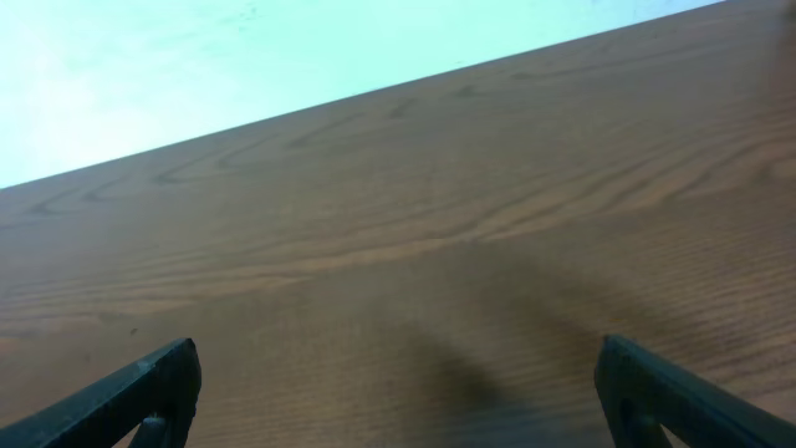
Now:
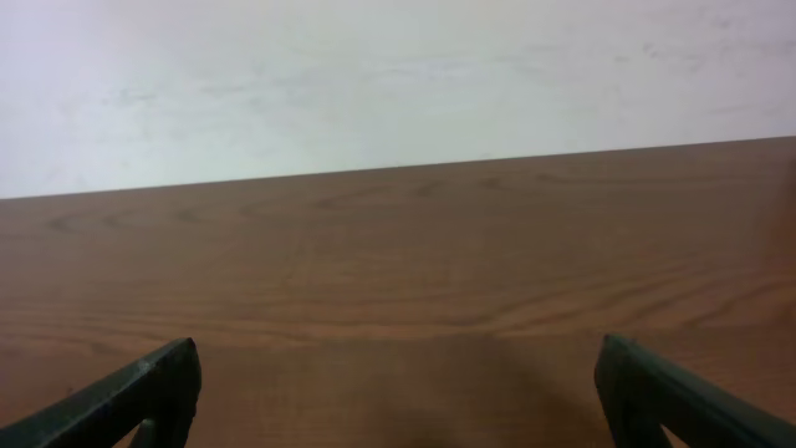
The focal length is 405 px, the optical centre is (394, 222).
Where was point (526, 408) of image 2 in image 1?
[514, 302]
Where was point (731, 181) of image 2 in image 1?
[715, 45]
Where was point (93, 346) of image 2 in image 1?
[101, 316]
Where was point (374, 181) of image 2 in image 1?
[347, 110]
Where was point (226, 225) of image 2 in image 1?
[206, 181]
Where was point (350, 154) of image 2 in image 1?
[317, 87]
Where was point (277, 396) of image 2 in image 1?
[280, 330]
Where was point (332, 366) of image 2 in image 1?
[327, 295]
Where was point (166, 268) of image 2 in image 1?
[155, 232]
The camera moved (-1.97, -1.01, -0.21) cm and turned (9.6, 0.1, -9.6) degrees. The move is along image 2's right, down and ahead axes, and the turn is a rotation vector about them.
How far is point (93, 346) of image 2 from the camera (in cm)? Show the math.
Match in image 1: (101, 316)
Lens distortion: small
Corrected for the turn = (101, 316) rotated by (-9.6, -0.1, 9.6) degrees = (69, 337)
Shift in x = 69 - 93 = -24 px
Pixels from centre = 69 - 394 = -325 px
Depth = (focal length * move right - pixels from centre * move ahead) / shift = (405 * (-1.97) - (-325) * (-0.21)) / (-24) = (-797.85 - 68.25) / (-24) = -866.1 / (-24) = 36.1 cm
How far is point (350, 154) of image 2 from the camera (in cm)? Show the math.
Match in image 1: (317, 87)
Lens distortion: small
Corrected for the turn = (317, 87) rotated by (-9.6, -0.1, 9.6) degrees = (337, 148)
Shift in x = 337 - 350 = -13 px
Pixels from centre = 337 - 394 = -57 px
Depth = (focal length * move right - pixels from centre * move ahead) / shift = (405 * (-1.97) - (-57) * (-0.21)) / (-13) = (-797.85 - 11.97) / (-13) = -809.82 / (-13) = 62.3 cm
